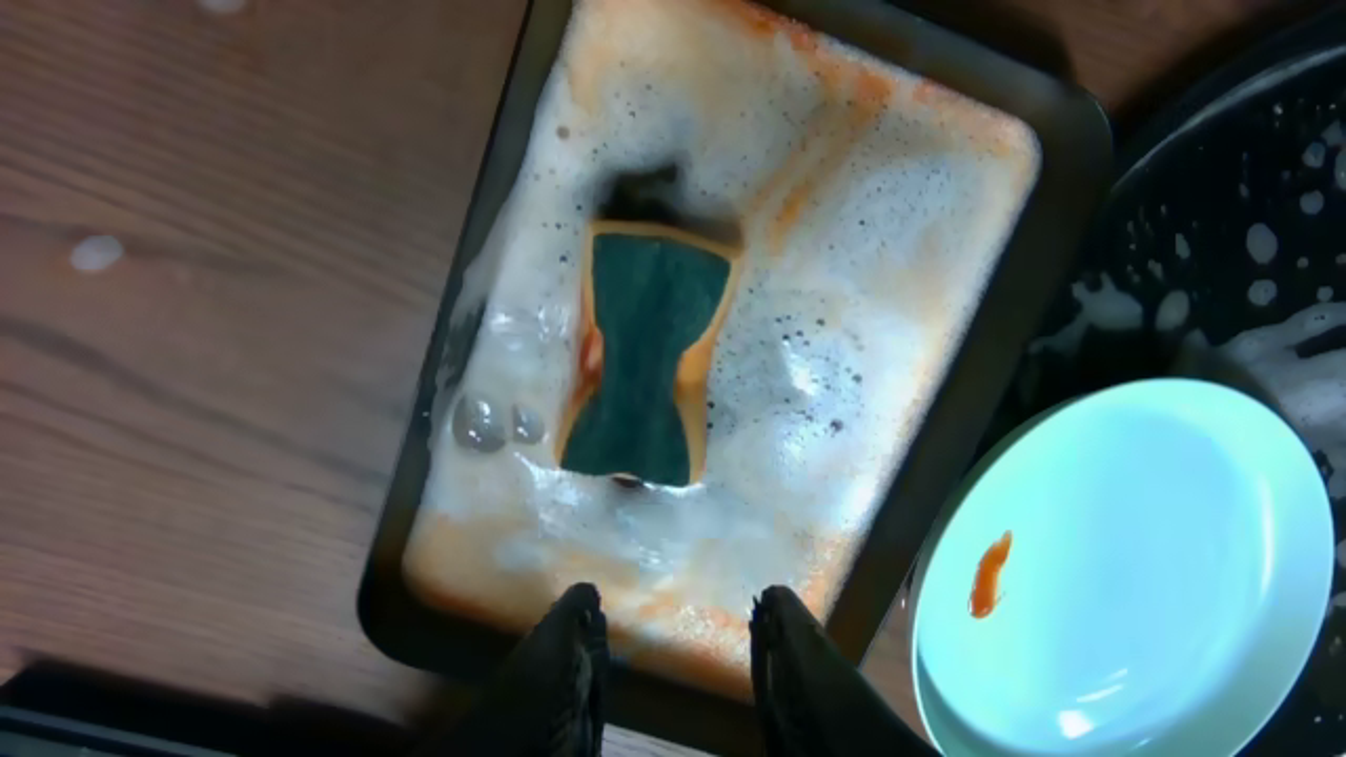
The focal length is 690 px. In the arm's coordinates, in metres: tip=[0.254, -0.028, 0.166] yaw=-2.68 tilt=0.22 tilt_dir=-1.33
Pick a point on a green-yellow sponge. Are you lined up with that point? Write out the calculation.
Green-yellow sponge: pixel (640, 360)
Spot straight below the gripper: (655, 374)
Gap right in the picture ≈ -0.005 m
Gap up in the picture ≈ 0.005 m
Picture right, in the arm's axes = (cos(yaw), sin(yaw)) = (cos(-2.68), sin(-2.68)) = (-0.895, -0.445)
Picture up, in the arm's axes = (-sin(yaw), cos(yaw)) = (0.445, -0.895)
Move = gap right · picture right + gap up · picture up = -0.005 · (-0.895, -0.445) + 0.005 · (0.445, -0.895) = (0.007, -0.002) m
Target = tip + move = (0.254, -0.028) + (0.007, -0.002) = (0.261, -0.030) m
Length of the move = √(0.007² + (-0.002)²) = 0.007 m
Lined up (within 0.02 m)? 0.007 < 0.02, so yes
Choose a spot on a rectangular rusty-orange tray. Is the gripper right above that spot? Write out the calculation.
Rectangular rusty-orange tray: pixel (884, 211)
Spot straight below the gripper: (655, 374)
Gap right in the picture ≈ 0.084 m
Gap up in the picture ≈ 0.056 m
Picture right, in the arm's axes = (cos(yaw), sin(yaw)) = (cos(-2.68), sin(-2.68)) = (-0.895, -0.445)
Picture up, in the arm's axes = (-sin(yaw), cos(yaw)) = (0.445, -0.895)
Move = gap right · picture right + gap up · picture up = 0.084 · (-0.895, -0.445) + 0.056 · (0.445, -0.895) = (-0.050, -0.088) m
Target = tip + move = (0.254, -0.028) + (-0.050, -0.088) = (0.204, -0.116) m
Length of the move = √((-0.050)² + (-0.088)²) = 0.101 m
Lined up (within 0.02 m)? 0.101 ≥ 0.02, so no
